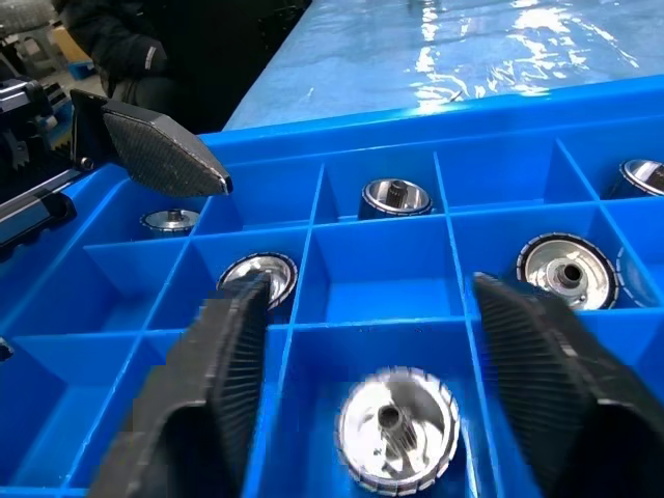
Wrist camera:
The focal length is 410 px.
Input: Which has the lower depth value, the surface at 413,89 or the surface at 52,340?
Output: the surface at 52,340
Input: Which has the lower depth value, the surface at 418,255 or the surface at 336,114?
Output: the surface at 418,255
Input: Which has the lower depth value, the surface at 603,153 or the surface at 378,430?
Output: the surface at 378,430
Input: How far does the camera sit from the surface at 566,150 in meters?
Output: 0.176 metres
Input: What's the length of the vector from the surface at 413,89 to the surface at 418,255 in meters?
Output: 0.223 metres
